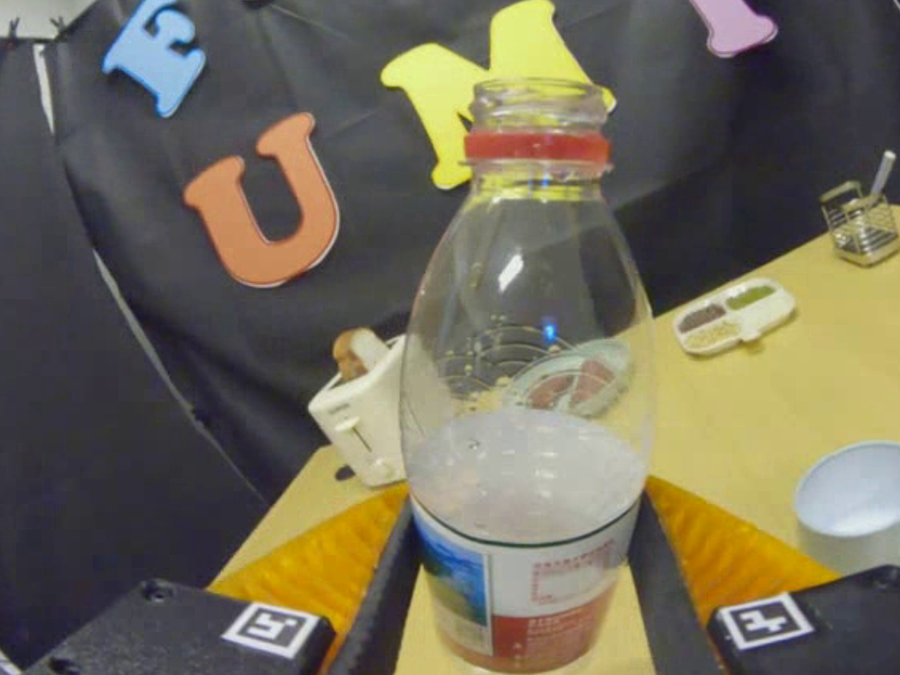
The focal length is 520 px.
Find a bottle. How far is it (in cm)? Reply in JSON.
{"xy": [526, 343], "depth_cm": 9.7}
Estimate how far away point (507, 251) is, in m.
0.10
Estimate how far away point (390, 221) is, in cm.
85.8
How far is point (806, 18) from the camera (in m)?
0.77
